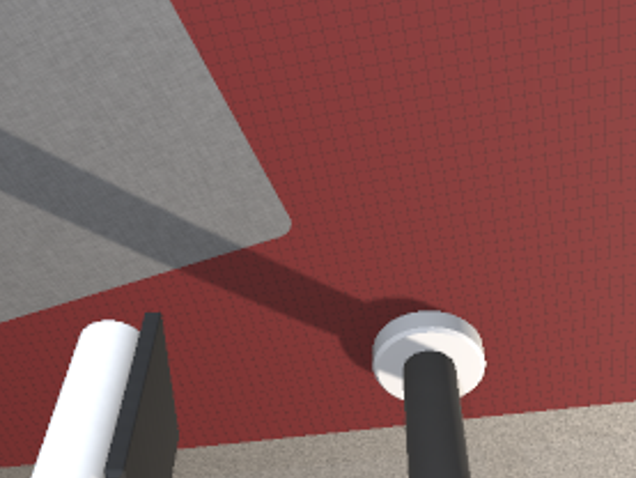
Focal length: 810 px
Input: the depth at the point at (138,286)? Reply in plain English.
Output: Looks like 25.5 in.
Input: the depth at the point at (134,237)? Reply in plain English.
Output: Looks like 24.2 in.
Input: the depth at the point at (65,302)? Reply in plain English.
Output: Looks like 26.0 in.
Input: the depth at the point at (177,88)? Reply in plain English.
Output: Looks like 20.9 in.
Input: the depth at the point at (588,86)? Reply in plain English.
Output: Looks like 20.3 in.
